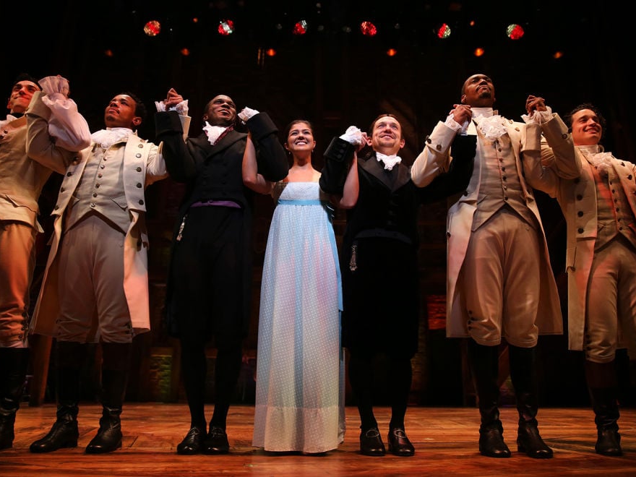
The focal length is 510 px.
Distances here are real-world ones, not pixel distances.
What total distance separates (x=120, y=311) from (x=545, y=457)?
2.14m

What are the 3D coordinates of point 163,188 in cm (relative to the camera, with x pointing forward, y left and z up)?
(677, 204, 66)

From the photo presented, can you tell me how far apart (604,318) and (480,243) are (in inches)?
31.0

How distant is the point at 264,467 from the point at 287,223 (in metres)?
1.23

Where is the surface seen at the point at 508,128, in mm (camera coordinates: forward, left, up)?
(2857, -1058, 613)

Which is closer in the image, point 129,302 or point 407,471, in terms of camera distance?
point 407,471

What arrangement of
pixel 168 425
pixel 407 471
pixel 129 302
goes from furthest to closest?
1. pixel 168 425
2. pixel 129 302
3. pixel 407 471

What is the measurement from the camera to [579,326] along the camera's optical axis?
2.72 m

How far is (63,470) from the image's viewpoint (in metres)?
2.00

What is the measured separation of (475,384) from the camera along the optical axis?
2620 mm

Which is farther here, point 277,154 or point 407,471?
point 277,154

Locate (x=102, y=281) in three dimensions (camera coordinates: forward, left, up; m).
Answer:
(2.57, 1.08, -0.22)

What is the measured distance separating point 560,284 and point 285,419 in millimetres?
4766

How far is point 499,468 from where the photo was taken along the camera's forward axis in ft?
6.91

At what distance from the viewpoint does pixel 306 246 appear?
272cm

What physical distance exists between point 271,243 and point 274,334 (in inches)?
19.7

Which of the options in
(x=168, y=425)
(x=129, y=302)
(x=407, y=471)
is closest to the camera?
(x=407, y=471)

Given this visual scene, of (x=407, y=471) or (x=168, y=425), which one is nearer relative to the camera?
(x=407, y=471)

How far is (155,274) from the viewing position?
21.7ft

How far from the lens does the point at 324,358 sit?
8.46ft

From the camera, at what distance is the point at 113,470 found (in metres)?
2.00

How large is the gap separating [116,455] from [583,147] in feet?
10.1

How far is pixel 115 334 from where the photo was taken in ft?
8.40
